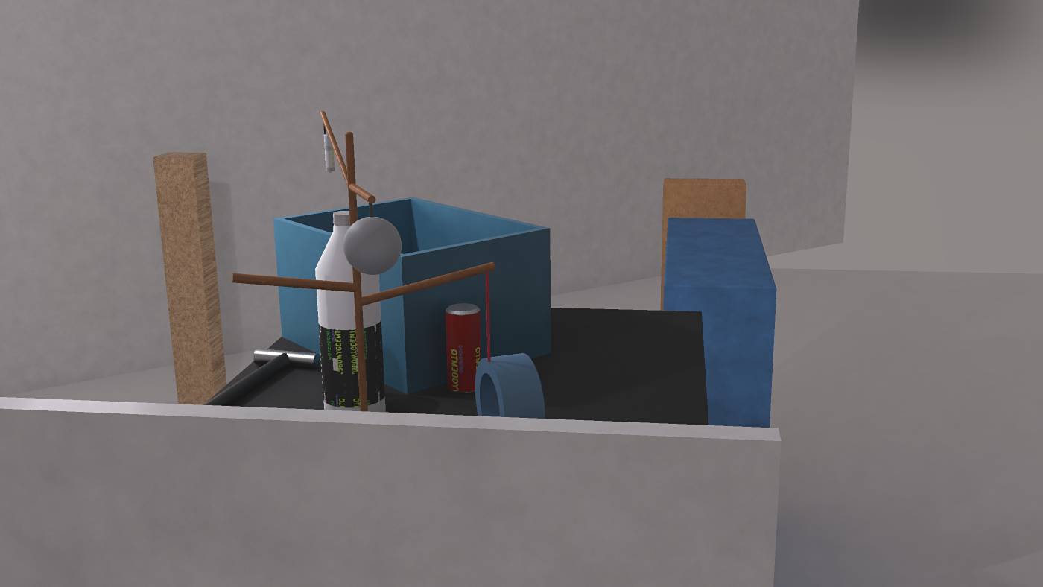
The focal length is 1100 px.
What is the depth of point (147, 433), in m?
0.703
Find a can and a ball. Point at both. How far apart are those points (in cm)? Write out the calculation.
Can: pixel (463, 346), depth ≈ 169.1 cm
Ball: pixel (372, 245), depth ≈ 105.1 cm
Difference in the image plane ≈ 13.8 cm
Depth difference = 169.1 − 105.1 = 64.0 cm
Straight-line distance = √(difference in the image plane² + depth difference²) = √(13.8² + 64.0²) = 65.5 cm
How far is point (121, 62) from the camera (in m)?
4.343
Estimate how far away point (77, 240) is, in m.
4.402
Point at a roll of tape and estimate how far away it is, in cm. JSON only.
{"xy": [509, 387], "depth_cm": 123.7}
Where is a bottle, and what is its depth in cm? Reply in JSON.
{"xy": [344, 330], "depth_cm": 152.6}
